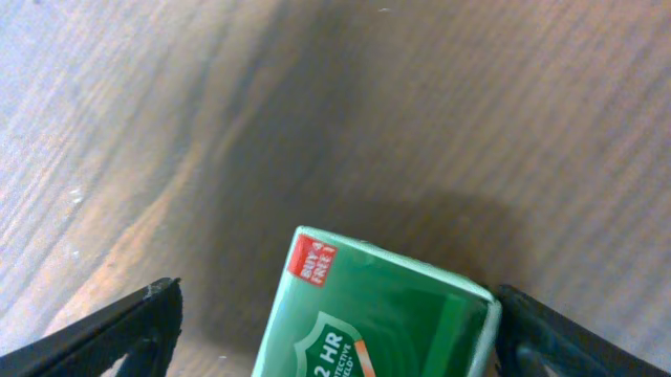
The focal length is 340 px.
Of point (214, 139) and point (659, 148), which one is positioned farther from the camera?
point (214, 139)

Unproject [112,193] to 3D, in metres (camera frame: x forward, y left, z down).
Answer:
(0.159, 0.103, 0.003)

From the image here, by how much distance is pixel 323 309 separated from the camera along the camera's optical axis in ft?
0.28

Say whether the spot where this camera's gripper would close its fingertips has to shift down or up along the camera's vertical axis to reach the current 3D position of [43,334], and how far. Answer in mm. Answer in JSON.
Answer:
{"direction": "down", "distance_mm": 35}

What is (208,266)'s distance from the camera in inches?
5.29

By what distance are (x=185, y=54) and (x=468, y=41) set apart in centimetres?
12.3

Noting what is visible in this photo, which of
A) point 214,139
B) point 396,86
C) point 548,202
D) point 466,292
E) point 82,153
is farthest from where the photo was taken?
point 82,153

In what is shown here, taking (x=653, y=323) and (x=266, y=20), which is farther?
(x=266, y=20)

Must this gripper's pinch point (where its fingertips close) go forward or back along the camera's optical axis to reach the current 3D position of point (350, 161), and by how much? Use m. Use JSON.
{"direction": "forward", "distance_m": 0.027}

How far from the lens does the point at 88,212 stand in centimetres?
16.2

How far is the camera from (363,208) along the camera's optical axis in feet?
0.38

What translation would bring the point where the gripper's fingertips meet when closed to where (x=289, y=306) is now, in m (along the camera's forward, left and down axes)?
(-0.008, 0.011, -0.004)

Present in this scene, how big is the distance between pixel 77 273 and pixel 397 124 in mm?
161

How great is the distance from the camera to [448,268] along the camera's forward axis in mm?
105

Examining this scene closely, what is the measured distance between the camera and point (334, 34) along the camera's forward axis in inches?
5.21

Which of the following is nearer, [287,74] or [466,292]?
[466,292]

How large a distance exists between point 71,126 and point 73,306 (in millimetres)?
91

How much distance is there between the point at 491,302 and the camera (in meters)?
0.07

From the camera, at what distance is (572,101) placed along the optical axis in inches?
3.96

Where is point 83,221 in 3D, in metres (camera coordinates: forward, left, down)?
(0.162, 0.120, 0.017)

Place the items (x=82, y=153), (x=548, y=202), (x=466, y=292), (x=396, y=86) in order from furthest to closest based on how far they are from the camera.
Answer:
(x=82, y=153) → (x=396, y=86) → (x=548, y=202) → (x=466, y=292)

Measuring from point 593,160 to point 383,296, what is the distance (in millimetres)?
73

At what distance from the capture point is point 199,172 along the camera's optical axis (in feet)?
0.47

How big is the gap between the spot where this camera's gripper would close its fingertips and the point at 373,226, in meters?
0.03

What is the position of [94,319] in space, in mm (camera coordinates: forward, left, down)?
(72, 51, 28)

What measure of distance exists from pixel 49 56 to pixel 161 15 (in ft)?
0.27

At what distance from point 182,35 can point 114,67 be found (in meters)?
0.04
